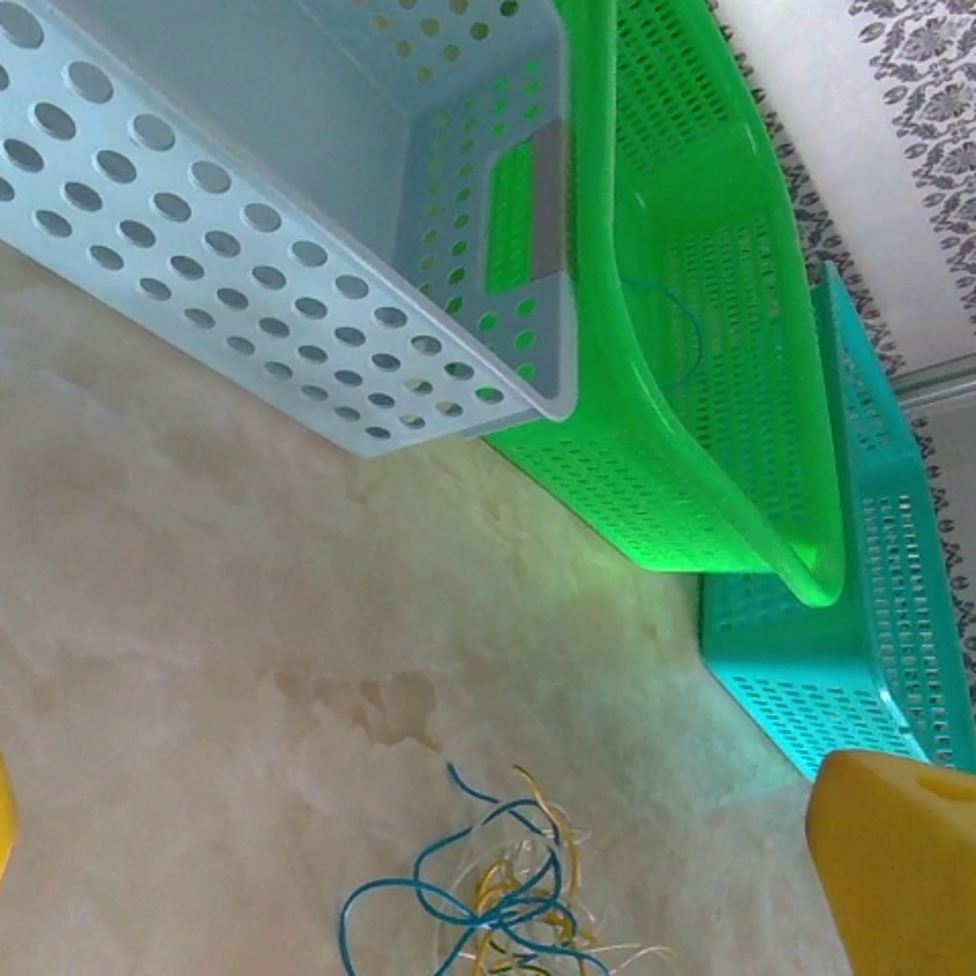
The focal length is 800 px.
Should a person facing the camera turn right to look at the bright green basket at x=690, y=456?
No

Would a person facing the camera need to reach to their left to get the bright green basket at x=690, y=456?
Yes

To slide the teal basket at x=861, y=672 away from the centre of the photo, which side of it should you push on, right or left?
Left

